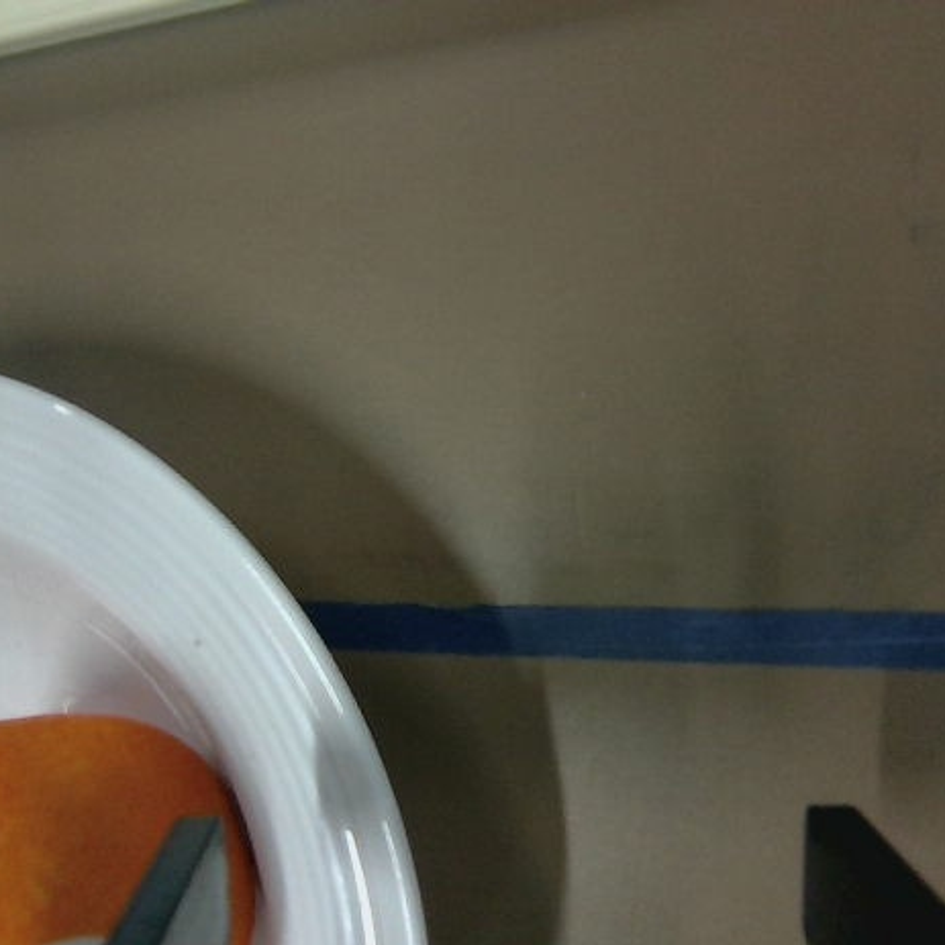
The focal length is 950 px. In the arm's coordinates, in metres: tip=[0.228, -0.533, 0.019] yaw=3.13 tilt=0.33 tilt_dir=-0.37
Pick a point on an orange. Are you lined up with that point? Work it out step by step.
Orange: pixel (7, 837)
Spot straight below the gripper: (536, 791)
Gap right in the picture ≈ -0.078 m
Gap up in the picture ≈ 0.002 m
Picture right, in the arm's axes = (cos(yaw), sin(yaw)) = (cos(3.13), sin(3.13)) = (-1.000, 0.012)
Picture up, in the arm's axes = (-sin(yaw), cos(yaw)) = (-0.012, -1.000)
Move = gap right × picture right + gap up × picture up = -0.078 × (-1.000, 0.012) + 0.002 × (-0.012, -1.000) = (0.078, -0.003) m
Target = tip + move = (0.228, -0.533) + (0.078, -0.003) = (0.306, -0.536) m
Distance to move = √(0.078² + (-0.003)²) = 0.078 m
Lined up (within 0.02 m)? 0.078 ≥ 0.02, so no
